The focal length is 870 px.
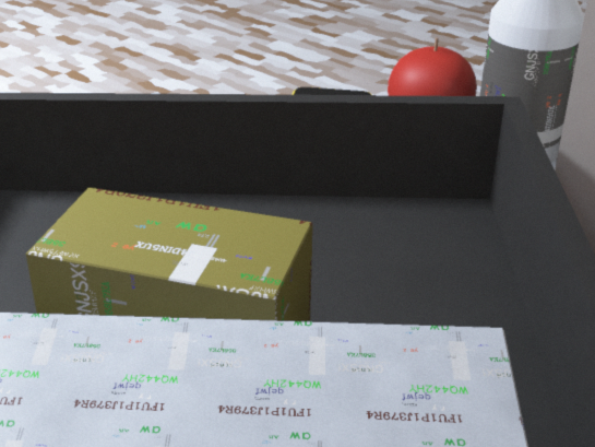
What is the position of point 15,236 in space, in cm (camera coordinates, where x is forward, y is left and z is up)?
(57.0, 18.8, -0.9)

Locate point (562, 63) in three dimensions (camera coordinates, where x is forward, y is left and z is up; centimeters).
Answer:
(62.4, -18.4, 11.1)

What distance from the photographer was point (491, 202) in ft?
2.012

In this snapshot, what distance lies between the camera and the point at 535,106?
63.7 cm

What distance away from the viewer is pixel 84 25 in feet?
3.044

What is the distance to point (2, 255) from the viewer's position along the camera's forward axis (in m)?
0.552

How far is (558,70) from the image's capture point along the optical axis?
0.625 meters

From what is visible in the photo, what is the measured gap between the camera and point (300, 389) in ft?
1.112

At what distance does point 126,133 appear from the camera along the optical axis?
596 mm

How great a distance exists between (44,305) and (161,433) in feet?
0.447

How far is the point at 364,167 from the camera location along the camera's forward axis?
0.607 metres
